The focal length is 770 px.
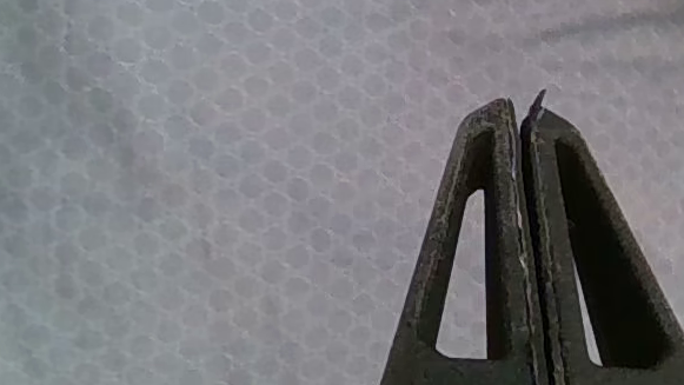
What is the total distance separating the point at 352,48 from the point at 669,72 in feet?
0.346

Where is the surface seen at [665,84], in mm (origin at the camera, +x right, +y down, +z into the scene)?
(105, -35, 236)

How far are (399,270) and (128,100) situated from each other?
3.40 inches

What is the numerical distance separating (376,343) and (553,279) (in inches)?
5.53

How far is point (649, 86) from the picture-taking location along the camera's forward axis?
234mm

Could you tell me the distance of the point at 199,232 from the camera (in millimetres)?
211

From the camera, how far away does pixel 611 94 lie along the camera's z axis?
0.758 feet

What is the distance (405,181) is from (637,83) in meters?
0.083

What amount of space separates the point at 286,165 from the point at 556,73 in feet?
0.280

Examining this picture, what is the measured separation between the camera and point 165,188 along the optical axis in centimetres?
20.8

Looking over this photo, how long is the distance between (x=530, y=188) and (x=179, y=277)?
13.1 centimetres

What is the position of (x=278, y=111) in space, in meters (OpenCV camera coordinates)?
(-0.016, -0.022, 0.209)

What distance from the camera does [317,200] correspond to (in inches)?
8.44

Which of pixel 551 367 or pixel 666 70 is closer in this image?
pixel 551 367

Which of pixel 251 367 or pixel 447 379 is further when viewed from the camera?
pixel 251 367

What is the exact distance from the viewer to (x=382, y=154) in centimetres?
21.7

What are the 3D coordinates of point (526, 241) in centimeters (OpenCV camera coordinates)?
(2.3, 0.6, 9.5)

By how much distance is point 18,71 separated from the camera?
0.202m

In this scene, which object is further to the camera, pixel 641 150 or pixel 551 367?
pixel 641 150

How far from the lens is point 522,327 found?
86mm

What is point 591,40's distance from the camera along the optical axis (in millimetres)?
226
